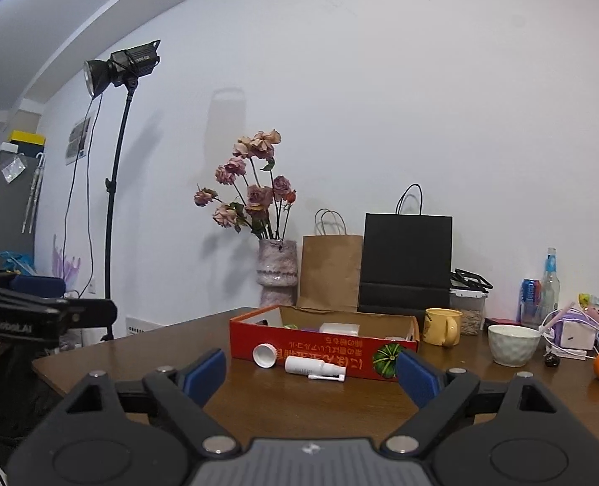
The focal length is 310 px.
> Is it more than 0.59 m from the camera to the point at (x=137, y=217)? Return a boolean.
true
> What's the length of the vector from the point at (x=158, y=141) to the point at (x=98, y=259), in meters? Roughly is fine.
0.8 m
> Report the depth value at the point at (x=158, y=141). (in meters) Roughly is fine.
1.4 m
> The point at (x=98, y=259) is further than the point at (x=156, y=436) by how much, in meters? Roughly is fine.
1.5 m
